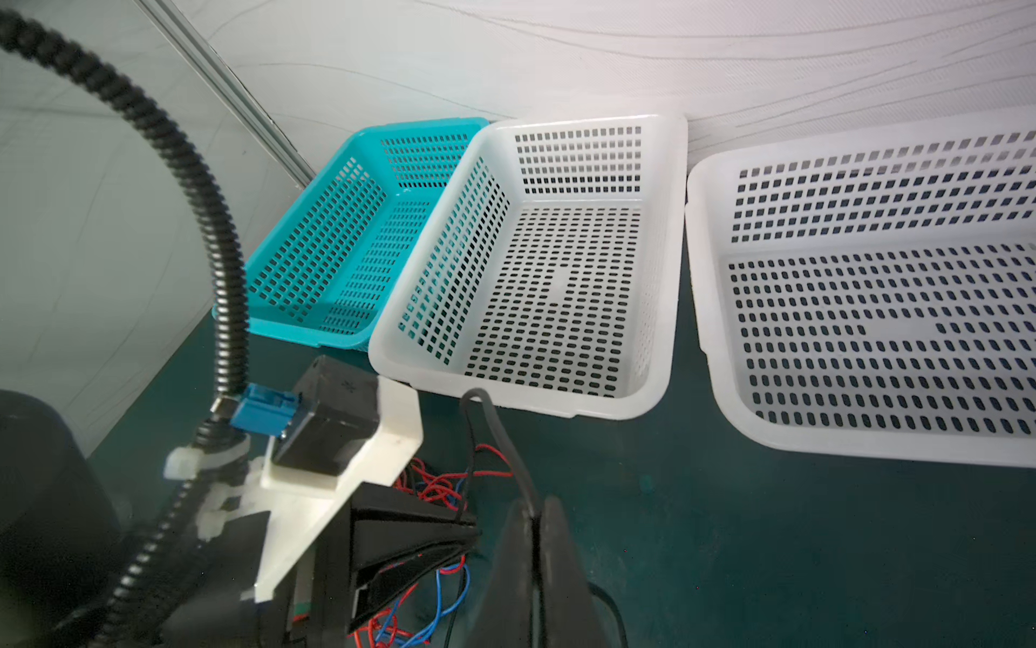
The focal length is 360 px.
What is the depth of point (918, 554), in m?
0.25
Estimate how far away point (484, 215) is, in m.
0.48
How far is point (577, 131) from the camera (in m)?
0.46
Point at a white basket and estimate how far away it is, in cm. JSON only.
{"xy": [530, 309], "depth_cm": 43.7}
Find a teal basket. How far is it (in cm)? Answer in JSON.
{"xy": [325, 266], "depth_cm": 54.8}
